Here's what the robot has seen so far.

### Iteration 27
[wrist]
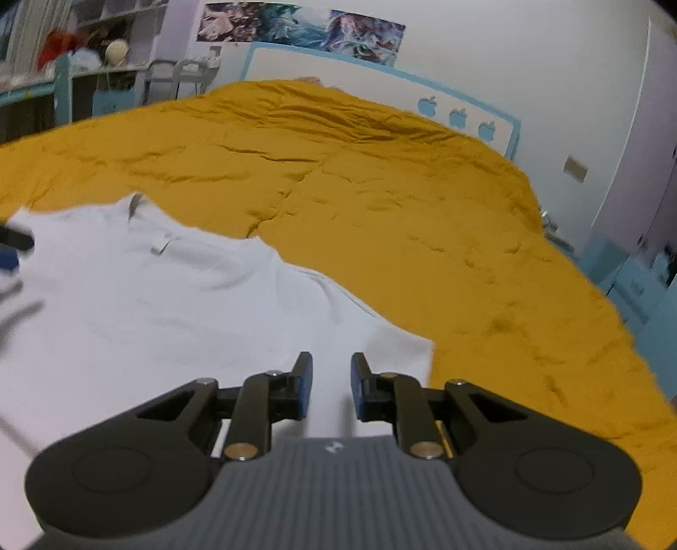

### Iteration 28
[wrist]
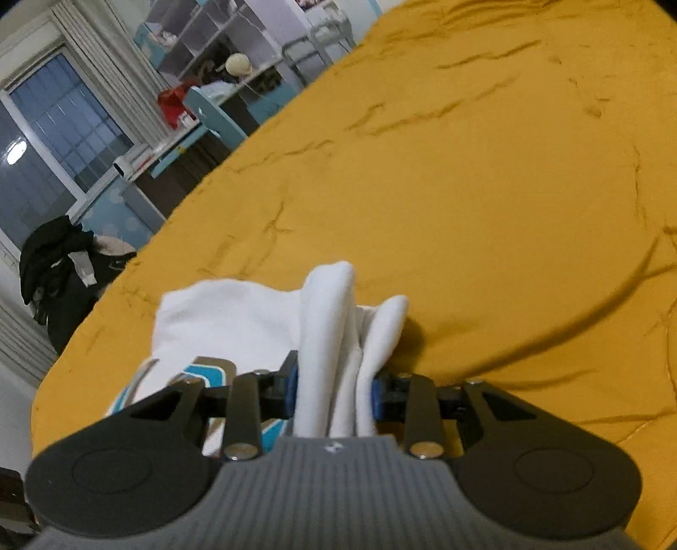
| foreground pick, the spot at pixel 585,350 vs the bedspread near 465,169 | spot at pixel 585,350 |
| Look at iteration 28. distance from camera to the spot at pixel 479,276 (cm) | 16.5 |
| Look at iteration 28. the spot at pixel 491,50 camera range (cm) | 48.2 |
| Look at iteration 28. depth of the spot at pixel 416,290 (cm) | 18.2 |
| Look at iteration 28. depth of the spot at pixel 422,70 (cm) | 56.9 |
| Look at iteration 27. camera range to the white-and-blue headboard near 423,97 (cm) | 139.9 |
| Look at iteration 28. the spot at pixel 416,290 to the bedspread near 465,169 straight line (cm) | 12.9 |
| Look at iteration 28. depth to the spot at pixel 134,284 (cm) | 45.3 |
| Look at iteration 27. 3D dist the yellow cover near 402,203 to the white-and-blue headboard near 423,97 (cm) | 115.1 |
